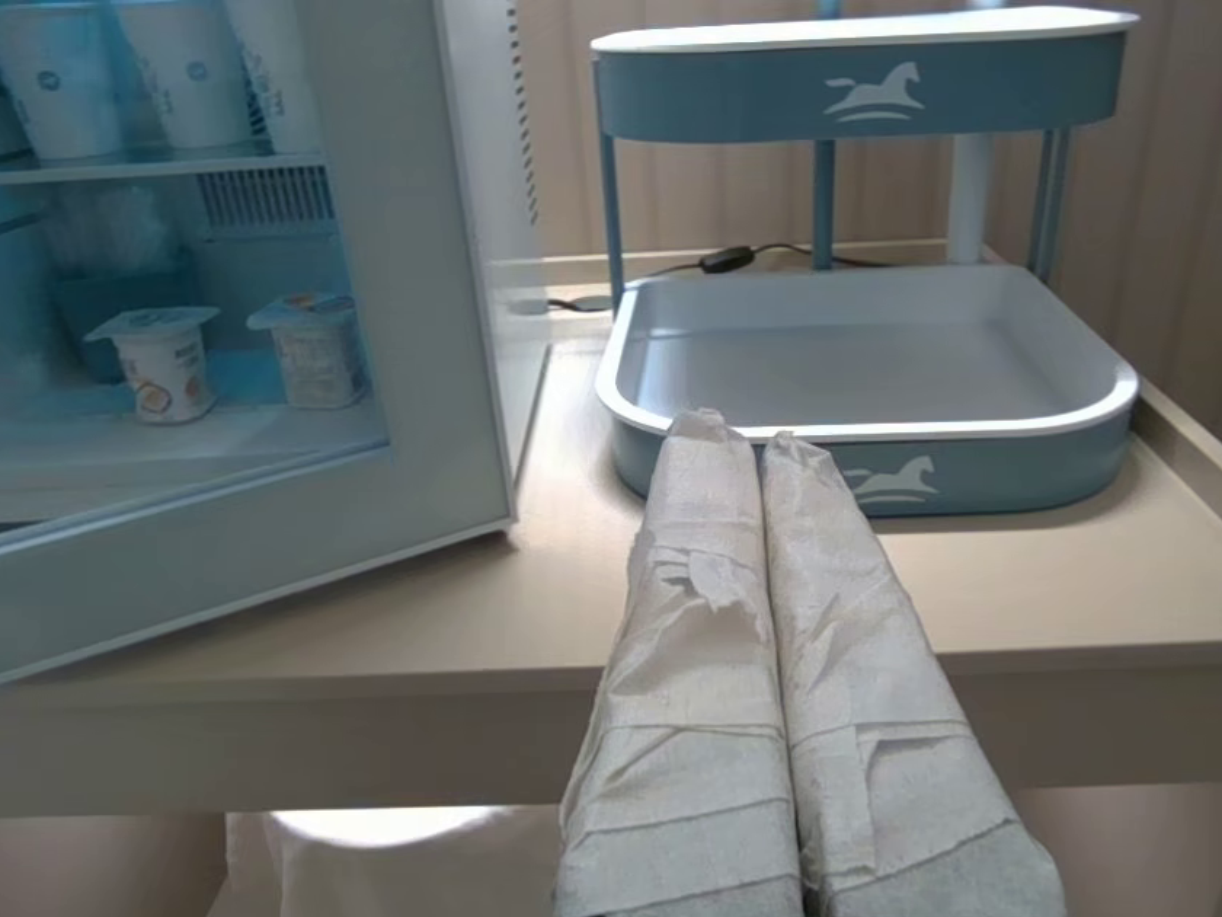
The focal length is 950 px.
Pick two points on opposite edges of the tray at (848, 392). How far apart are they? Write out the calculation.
Real span ≈ 33.0 cm
Edge pixels: (601, 401), (1138, 383)
Span in pixels = √((1138 − 601)² + (401 − 383)²) = 537 px
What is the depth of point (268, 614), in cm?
50.7
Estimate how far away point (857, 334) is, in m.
0.83
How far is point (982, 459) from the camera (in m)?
0.54
